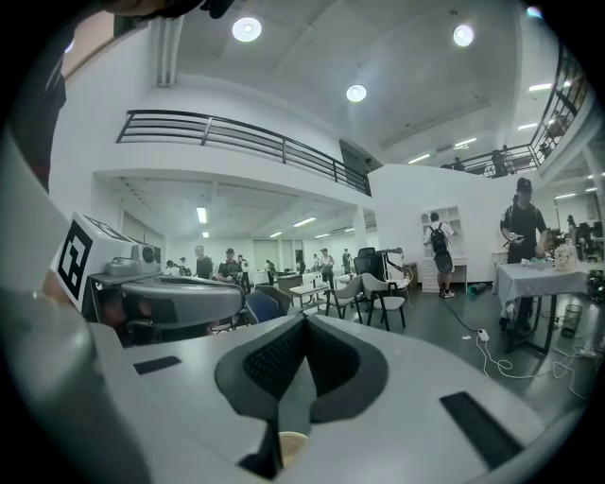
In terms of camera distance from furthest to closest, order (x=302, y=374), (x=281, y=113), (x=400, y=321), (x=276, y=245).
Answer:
(x=276, y=245) → (x=281, y=113) → (x=400, y=321) → (x=302, y=374)

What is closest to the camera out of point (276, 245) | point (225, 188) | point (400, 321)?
point (400, 321)

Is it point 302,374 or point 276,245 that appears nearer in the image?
point 302,374

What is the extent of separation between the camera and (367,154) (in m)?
5.127

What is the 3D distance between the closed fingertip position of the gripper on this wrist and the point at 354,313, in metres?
2.706

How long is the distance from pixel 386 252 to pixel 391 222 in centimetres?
152.5

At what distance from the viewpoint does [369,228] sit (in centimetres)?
630.5

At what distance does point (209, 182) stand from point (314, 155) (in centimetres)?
256.9

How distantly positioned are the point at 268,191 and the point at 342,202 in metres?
1.824

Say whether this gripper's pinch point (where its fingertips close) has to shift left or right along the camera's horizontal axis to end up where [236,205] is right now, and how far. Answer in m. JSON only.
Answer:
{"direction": "left", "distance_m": 1.790}

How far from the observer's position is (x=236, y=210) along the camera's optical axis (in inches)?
146.40

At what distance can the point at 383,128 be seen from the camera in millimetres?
4523

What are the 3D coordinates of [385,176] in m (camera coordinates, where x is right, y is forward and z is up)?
(2.503, 3.905, 2.120)

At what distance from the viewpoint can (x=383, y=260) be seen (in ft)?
9.073

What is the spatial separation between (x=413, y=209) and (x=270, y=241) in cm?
561.1

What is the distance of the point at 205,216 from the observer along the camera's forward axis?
9.598 feet

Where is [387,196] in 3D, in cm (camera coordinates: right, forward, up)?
(249.3, 390.2, 145.4)

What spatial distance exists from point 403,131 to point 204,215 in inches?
314.79

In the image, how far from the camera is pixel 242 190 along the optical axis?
279.7 cm

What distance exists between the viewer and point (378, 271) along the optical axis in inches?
97.60

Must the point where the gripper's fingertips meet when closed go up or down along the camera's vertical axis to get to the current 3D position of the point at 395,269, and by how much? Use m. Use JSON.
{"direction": "down", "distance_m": 0.505}

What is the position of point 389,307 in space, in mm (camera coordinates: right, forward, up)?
(962, 1411, -732)

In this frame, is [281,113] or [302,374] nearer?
[302,374]

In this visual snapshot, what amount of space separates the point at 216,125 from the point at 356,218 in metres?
3.894

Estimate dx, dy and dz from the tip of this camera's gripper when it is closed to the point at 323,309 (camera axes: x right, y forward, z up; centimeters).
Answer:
(38.1, 265.7, -130.3)

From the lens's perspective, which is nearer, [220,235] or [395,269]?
[395,269]

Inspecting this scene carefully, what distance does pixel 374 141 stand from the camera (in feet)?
17.494
